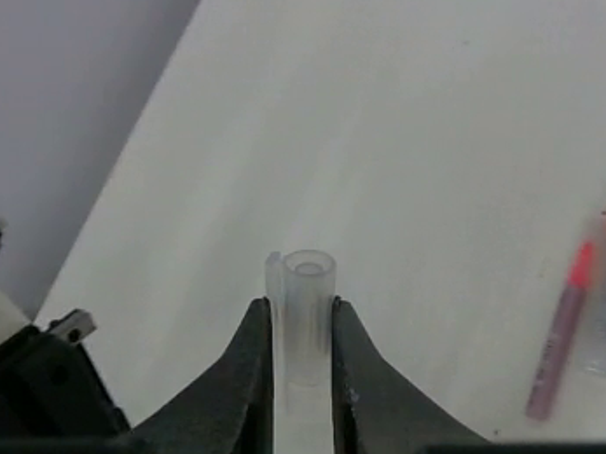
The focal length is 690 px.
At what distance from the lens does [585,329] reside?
36.3cm

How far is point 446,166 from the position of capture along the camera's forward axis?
18.27 inches

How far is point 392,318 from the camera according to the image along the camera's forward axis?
17.82 inches

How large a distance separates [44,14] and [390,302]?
512 mm

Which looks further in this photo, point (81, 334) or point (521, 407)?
point (521, 407)

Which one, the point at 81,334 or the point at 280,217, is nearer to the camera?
the point at 81,334

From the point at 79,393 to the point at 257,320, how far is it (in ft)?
0.499

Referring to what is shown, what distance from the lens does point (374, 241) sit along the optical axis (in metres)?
0.483

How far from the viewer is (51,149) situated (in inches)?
30.77

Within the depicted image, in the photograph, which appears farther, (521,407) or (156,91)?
(156,91)

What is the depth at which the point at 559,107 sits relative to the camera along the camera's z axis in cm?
42.0

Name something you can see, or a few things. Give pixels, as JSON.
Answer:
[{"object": "clear cap", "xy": [309, 283]}]

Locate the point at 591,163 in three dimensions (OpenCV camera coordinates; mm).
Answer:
(168, -37, 395)

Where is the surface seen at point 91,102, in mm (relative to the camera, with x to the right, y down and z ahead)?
(-244, -145, 792)

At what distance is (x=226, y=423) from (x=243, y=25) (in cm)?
65.2

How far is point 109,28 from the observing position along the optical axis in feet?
2.545

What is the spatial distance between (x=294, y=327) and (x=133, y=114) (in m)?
0.723

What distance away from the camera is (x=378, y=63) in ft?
1.778
